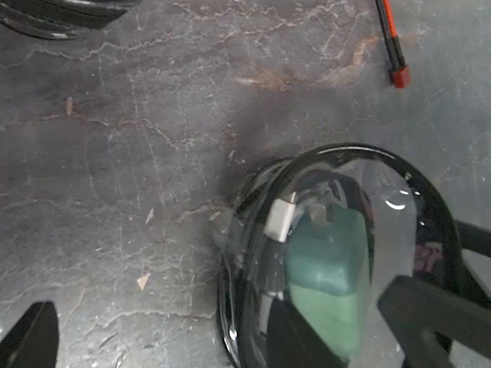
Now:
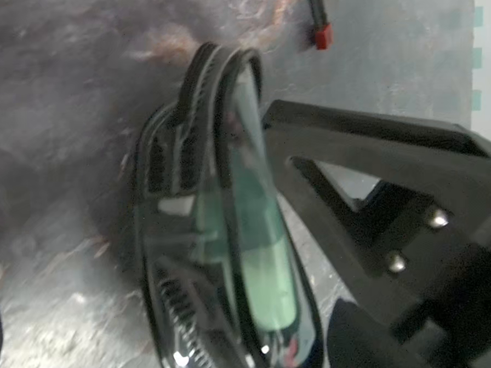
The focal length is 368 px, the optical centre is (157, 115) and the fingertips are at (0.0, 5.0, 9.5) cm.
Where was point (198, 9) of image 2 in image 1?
[288, 50]
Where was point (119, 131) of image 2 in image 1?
[229, 133]
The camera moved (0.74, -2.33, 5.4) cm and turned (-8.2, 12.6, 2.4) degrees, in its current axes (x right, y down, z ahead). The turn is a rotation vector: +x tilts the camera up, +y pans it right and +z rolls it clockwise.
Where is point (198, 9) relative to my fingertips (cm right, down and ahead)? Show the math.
Same point in image 1: (288, 50)
Lens distortion: small
Corrected for the turn = (288, 50) rotated by (8.2, -12.6, -2.4) degrees = (201, -5)
Shift in y = -5 - 9 = -14 px
Pixels from centre = -5 - 115 = -120 px
Depth = (focal length * move down - pixels from centre * move ahead) / shift = (368 * (-2.33) - (-120) * 5.4) / (-14) = (-857.44 - (-648)) / (-14) = -209.44 / (-14) = 15.0 cm
Right of the camera ≈ 1.7 cm
Down from the camera ≈ -4.0 cm
From the fingertips = (right, down, depth) - fingertips = (1.7, -4.0, 15.0) - (0.0, 5.0, 9.5) = (1.7, -9.0, 5.5) cm
If I closed now, would that point be between the fingertips? no
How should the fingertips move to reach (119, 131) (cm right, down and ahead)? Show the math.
Same point in image 1: (229, 133)
Lens distortion: small
Corrected for the turn = (229, 133) rotated by (8.2, -12.6, -2.4) degrees = (147, 79)
Shift in y = 79 - 131 = -52 px
Pixels from centre = 79 - 115 = -36 px
Depth = (focal length * move down - pixels from centre * move ahead) / shift = (368 * (-2.33) - (-36) * 5.4) / (-52) = (-857.44 - (-194.4)) / (-52) = -663.04 / (-52) = 12.8 cm
Right of the camera = (x - centre x) * depth / focal length = (119 - 157) * 12.8 / 368 = -1.3 cm
Down from the camera = (y - centre y) * depth / focal length = (131 - 115) * 12.8 / 368 = 0.6 cm
From the fingertips = (right, down, depth) - fingertips = (-1.3, 0.6, 12.8) - (0.0, 5.0, 9.5) = (-1.3, -4.4, 3.3) cm
If I closed now, would that point be between the fingertips? no
